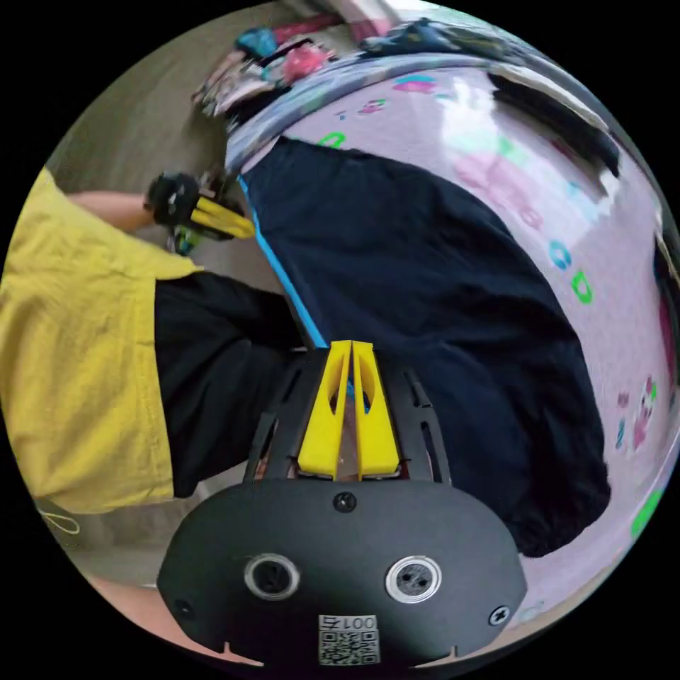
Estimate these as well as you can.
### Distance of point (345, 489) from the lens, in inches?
2 in

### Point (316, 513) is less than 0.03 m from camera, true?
No

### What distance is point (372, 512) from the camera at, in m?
0.04 m

